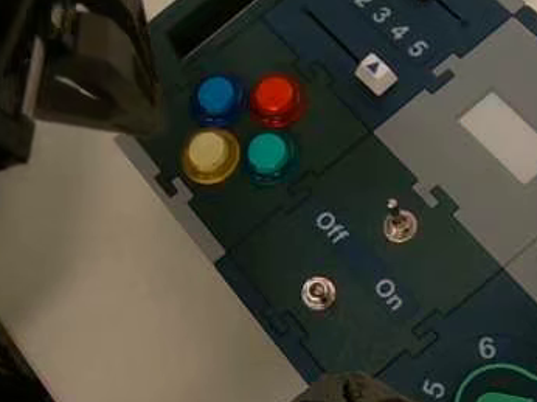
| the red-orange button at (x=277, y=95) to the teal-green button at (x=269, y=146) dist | 1.2 inches |
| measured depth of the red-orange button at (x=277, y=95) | 14.0 inches |
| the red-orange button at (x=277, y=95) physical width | 1.1 inches |
